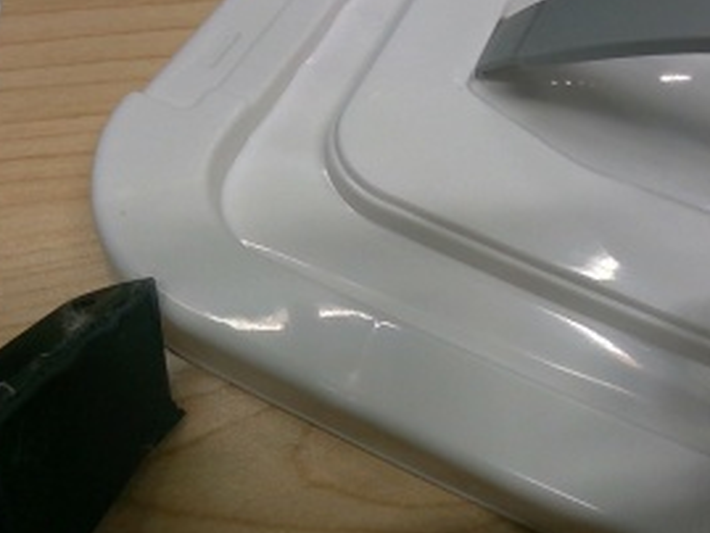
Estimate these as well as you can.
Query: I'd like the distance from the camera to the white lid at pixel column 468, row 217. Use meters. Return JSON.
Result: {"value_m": 0.111}
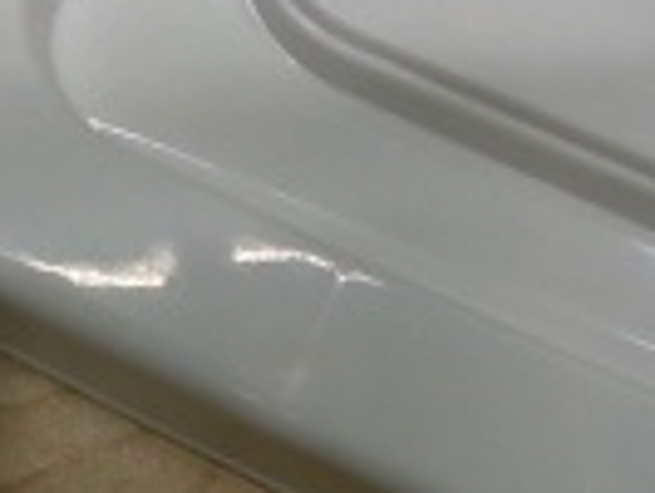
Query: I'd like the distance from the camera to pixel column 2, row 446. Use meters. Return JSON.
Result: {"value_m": 0.104}
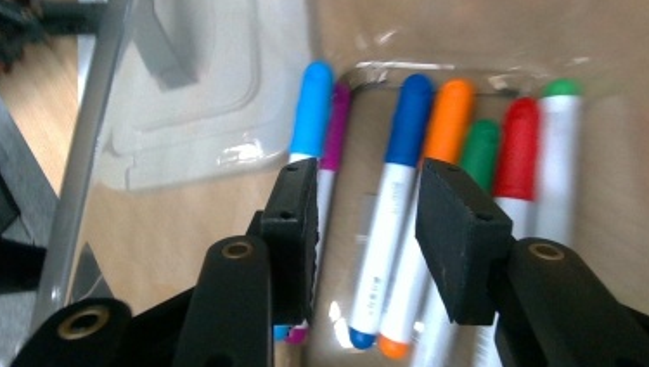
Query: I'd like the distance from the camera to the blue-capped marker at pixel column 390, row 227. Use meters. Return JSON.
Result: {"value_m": 0.177}
